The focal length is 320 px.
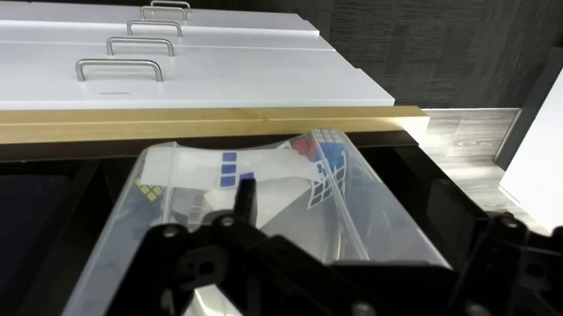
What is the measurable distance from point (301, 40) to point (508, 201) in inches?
63.93

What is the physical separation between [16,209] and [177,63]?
1.122 ft

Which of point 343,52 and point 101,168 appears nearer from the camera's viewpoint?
point 101,168

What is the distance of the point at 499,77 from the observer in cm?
147.6

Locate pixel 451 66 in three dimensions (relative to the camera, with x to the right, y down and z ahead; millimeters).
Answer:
(728, -404, 1401)

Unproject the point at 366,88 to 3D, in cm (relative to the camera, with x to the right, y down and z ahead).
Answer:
(13.0, -11.1, 50.7)

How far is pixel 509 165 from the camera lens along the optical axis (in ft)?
5.489

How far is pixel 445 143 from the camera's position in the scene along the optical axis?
1648 millimetres

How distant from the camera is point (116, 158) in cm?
35.2

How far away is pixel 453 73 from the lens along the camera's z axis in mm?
1422

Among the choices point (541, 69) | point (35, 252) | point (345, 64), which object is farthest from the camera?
point (541, 69)

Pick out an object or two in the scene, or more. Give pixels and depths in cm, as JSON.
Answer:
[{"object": "wooden counter", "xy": [198, 124], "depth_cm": 38.6}]

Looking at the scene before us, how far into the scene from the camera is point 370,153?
412 mm

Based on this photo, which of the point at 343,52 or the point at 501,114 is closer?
the point at 343,52

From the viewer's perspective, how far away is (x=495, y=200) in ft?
6.292

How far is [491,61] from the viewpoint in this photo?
1420 mm

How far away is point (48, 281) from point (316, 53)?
1.943 ft

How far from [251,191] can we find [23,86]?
1.465ft
